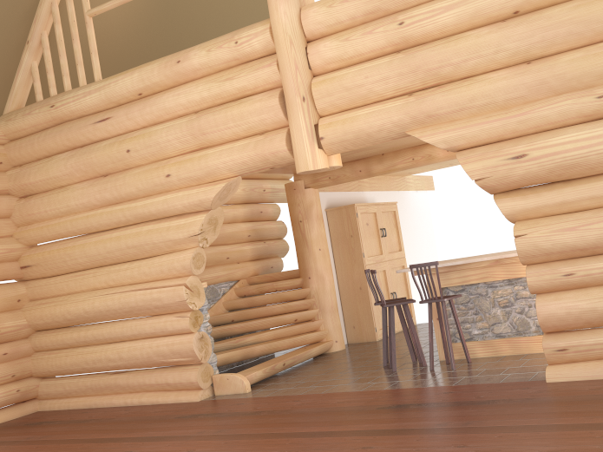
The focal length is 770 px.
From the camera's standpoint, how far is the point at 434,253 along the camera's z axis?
58.3 ft

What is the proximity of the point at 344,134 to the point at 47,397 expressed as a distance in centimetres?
623

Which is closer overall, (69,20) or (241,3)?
(69,20)

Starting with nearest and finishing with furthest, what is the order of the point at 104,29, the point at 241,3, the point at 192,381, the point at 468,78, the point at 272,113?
the point at 468,78
the point at 272,113
the point at 192,381
the point at 104,29
the point at 241,3

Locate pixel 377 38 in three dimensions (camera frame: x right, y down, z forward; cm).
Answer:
(84, -205, 851)

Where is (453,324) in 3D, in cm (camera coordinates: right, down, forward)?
(198, 128, 996)

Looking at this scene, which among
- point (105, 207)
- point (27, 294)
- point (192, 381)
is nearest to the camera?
point (192, 381)

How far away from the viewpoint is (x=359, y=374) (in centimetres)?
997

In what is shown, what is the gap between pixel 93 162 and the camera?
10.7 meters

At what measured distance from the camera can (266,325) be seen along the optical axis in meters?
12.3

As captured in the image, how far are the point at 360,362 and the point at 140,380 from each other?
311 centimetres

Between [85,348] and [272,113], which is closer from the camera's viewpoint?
[272,113]

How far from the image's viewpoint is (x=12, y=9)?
10920mm

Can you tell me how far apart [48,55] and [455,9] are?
20.4ft

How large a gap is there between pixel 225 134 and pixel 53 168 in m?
3.00

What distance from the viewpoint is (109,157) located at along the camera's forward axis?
1052 centimetres

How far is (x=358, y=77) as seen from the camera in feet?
28.1

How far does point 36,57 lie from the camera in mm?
11472

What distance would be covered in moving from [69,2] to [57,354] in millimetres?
5059

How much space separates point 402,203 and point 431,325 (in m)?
7.41

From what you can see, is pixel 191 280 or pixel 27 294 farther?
pixel 27 294

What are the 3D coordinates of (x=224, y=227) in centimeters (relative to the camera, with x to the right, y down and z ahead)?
(-131, 3, 1304)

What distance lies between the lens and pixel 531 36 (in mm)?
7615
